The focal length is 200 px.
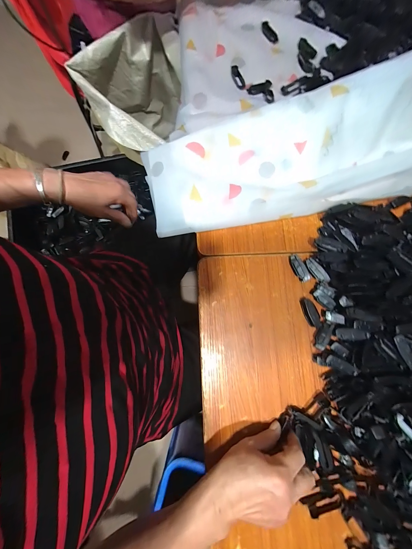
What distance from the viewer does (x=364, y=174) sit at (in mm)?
351

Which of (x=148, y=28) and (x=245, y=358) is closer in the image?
(x=245, y=358)

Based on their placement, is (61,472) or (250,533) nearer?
(61,472)

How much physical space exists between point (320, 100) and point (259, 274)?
0.311m

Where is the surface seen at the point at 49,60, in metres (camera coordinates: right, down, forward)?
(-0.486, -0.666, 0.629)

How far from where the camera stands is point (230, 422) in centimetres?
31.2

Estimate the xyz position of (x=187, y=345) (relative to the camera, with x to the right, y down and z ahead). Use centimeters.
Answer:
(-4.5, 17.1, 49.0)

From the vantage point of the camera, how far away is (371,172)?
35.1 cm

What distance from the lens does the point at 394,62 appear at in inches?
12.28

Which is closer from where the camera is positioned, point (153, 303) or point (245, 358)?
point (245, 358)

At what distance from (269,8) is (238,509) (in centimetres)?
91.8

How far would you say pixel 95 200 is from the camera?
339 millimetres

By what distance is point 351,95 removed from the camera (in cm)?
33.6

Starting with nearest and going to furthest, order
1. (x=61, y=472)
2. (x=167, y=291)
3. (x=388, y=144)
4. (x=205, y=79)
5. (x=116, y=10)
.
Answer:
(x=61, y=472) → (x=388, y=144) → (x=205, y=79) → (x=116, y=10) → (x=167, y=291)

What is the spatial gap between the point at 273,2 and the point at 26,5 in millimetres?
669

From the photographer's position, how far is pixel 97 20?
1.856 feet

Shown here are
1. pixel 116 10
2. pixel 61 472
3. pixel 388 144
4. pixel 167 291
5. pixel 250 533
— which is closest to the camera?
pixel 61 472

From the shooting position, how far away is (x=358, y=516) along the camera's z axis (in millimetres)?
280

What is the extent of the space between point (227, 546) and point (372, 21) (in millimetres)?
1003

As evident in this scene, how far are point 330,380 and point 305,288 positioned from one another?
14.9 cm

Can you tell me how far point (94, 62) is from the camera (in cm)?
50.5

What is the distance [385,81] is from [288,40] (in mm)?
261

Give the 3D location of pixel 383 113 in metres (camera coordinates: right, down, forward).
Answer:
(0.303, -0.276, 0.346)
